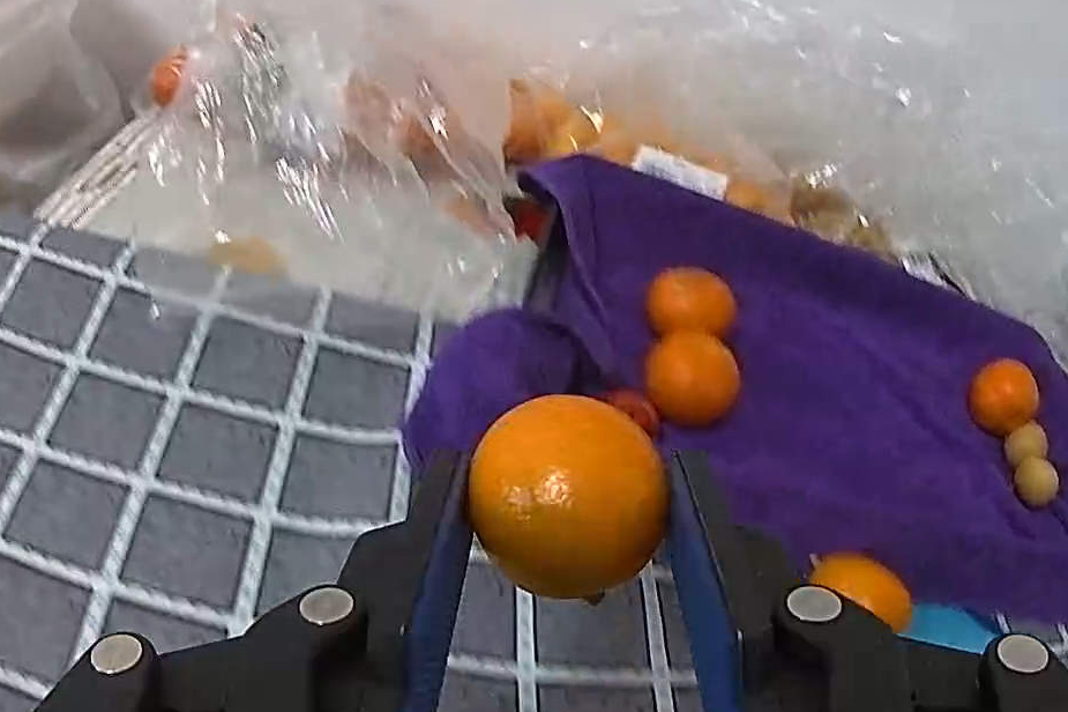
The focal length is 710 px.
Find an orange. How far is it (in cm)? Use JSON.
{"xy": [568, 486], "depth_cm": 10.1}
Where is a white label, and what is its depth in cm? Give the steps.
Position in the image: (651, 162)
Edge pixels: (636, 155), (727, 187)
Apparent size = √((727 − 636)² + (187 − 155)²) = 96 px
Actual size ≈ 5.8 cm
Distance from the camera = focal length × actual size / apparent size = 710 × 5.8 / 96 = 42.9 cm
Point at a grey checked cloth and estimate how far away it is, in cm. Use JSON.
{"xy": [94, 438], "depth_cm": 19.3}
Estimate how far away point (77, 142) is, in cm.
41.3
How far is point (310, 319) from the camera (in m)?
0.262
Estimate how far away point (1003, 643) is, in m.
0.064
